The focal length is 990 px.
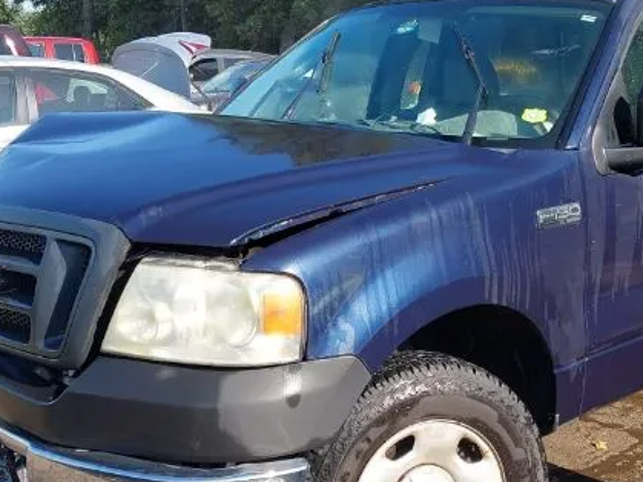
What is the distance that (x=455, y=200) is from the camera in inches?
110

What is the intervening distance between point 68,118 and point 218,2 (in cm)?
4626

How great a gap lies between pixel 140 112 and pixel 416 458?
1853mm

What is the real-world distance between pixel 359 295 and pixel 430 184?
475 mm

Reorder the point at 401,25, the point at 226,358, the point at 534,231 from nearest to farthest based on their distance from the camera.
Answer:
1. the point at 226,358
2. the point at 534,231
3. the point at 401,25

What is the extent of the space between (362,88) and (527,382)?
1.35 metres

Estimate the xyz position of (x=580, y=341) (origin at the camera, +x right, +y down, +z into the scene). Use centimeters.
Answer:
(85, 33, 317)

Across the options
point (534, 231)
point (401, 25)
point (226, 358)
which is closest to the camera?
point (226, 358)

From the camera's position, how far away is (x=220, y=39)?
5053 centimetres

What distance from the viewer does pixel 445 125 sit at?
3439mm

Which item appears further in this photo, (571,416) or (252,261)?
(571,416)

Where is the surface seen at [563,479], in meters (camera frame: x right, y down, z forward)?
(0.99, 0.98, 3.95)

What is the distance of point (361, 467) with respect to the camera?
260 centimetres

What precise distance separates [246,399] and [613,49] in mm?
1906

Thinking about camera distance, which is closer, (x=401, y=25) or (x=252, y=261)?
(x=252, y=261)

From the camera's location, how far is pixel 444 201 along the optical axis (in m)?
2.78

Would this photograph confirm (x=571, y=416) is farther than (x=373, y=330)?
Yes

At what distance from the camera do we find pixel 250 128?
3.58 metres

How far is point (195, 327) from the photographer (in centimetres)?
244

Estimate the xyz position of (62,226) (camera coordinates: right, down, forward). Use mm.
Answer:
(-678, -36, 2652)

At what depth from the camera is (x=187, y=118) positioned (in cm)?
374

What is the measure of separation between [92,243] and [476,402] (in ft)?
3.75

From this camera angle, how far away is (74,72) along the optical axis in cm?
839
